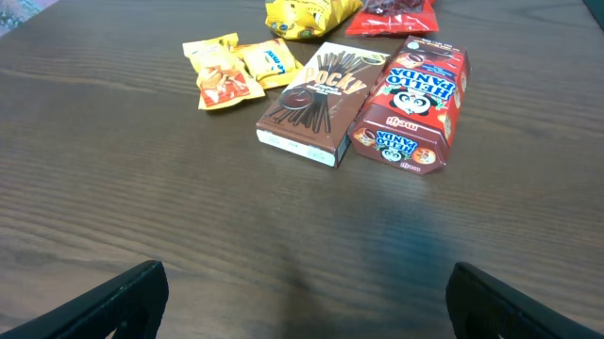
- tool tip to the Pocky box at pixel column 311, row 99, distance please
Options: 0.050 m | 0.103 m | 0.432 m | 0.211 m
- 0.211 m
- how far ahead of the gripper tips is the Hello Panda box at pixel column 411, row 104 along its axis
Options: 0.115 m | 0.075 m | 0.273 m | 0.177 m
- 0.177 m
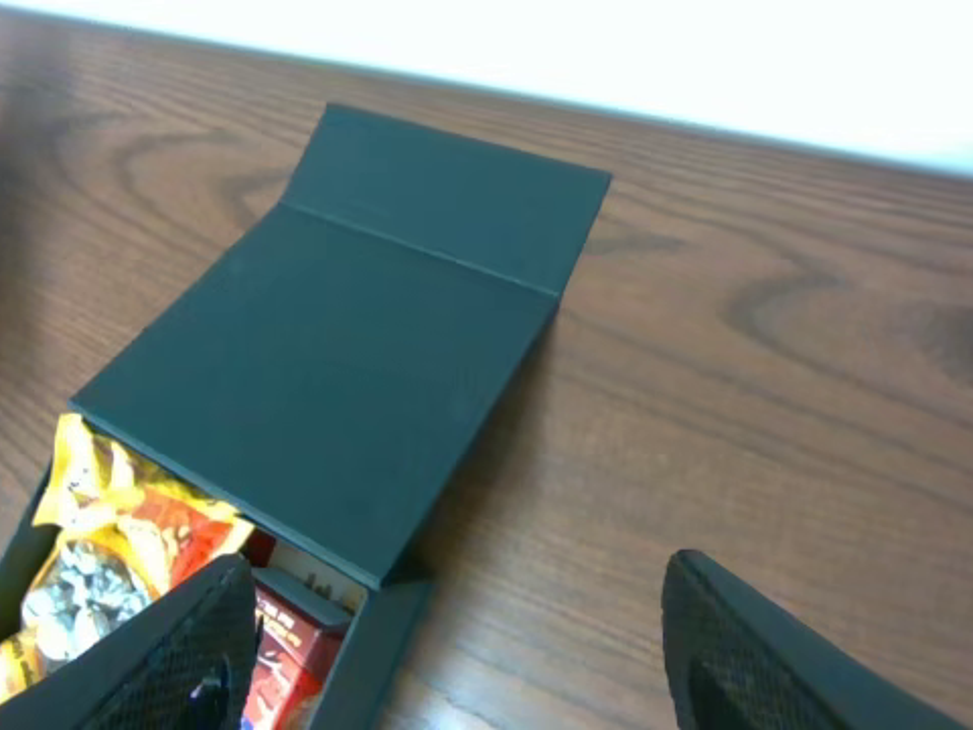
- tool tip to the container at pixel column 337, row 366, distance please
Options: 0.127 m | 0.062 m | 0.260 m
- 0.260 m
- how far ahead of the gripper tips is the yellow snack bag at pixel column 92, row 568 along its axis
Options: 0.303 m | 0.190 m
- 0.190 m
